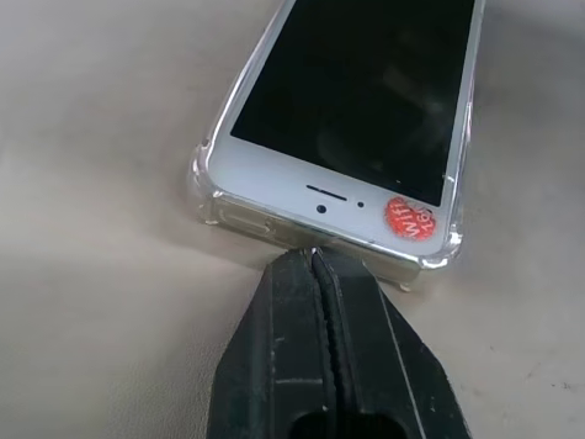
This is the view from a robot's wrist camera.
<question>please estimate depth for the spot at pixel <8, 390></question>
<answer>0.079m</answer>
<question>Give me the direct distance from the spot at pixel <391, 334> to the spot at pixel <133, 85>.</question>
<answer>0.090m</answer>
<question>Is the spot at pixel <54, 279> or the spot at pixel <133, 85> the nearer one?</question>
<answer>the spot at pixel <54, 279></answer>
<question>What's the depth of the spot at pixel <437, 62> in this frame?</question>
<answer>0.135m</answer>
<question>Can you tell how far the spot at pixel <377, 375> is from the camera?</question>
<answer>0.060m</answer>
